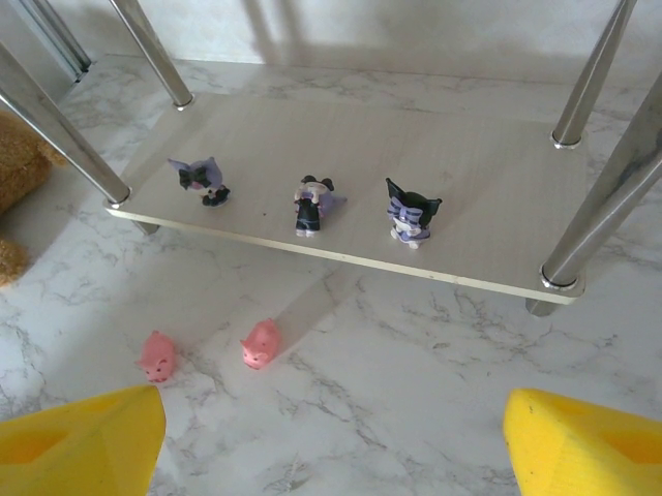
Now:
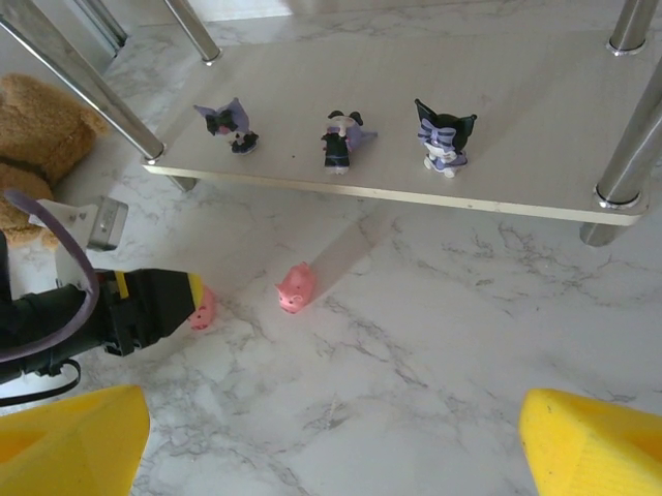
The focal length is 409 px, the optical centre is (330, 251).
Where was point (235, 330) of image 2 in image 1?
[196, 384]
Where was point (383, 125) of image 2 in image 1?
[352, 191]
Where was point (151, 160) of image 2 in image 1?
[115, 204]
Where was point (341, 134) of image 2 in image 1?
[314, 201]
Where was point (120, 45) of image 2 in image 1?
[83, 71]
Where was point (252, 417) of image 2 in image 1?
[211, 478]
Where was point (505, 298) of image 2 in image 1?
[459, 362]
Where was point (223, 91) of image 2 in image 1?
[195, 139]
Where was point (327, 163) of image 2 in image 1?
[298, 226]
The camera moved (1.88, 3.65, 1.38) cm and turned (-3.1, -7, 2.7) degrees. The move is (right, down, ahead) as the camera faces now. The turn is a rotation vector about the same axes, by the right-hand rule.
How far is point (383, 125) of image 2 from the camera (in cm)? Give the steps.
Same point in image 1: (352, 191)
Lens distortion: small
With the camera's turn undone = (352, 191) rotated by (3.1, 7, -2.7) degrees = (400, 165)
Parallax in y = 165 − 125 = 40 px
Pixels from centre = 165 − 251 = -86 px
Depth = (focal length × move down − pixels from centre × move ahead) / parallax = (409 × 3.65 − (-86) × 1.38) / 40 = (1492.85 − (-118.68)) / 40 = 1611.53 / 40 = 40.3 cm
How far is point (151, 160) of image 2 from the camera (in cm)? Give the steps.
Same point in image 1: (115, 204)
Lens distortion: small
With the camera's turn undone = (115, 204) rotated by (3.1, 7, -2.7) degrees = (172, 193)
Parallax in y = 193 − 160 = 33 px
Pixels from centre = 193 − 251 = -58 px
Depth = (focal length × move down − pixels from centre × move ahead) / parallax = (409 × 3.65 − (-58) × 1.38) / 33 = (1492.85 − (-80.04)) / 33 = 1572.89 / 33 = 47.7 cm
